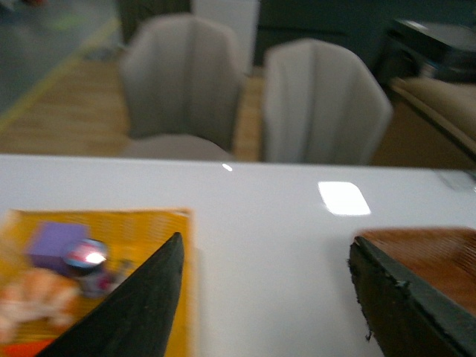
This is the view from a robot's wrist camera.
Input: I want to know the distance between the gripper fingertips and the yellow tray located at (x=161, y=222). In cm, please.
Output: 37.8
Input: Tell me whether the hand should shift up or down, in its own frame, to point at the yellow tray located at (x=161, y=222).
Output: down
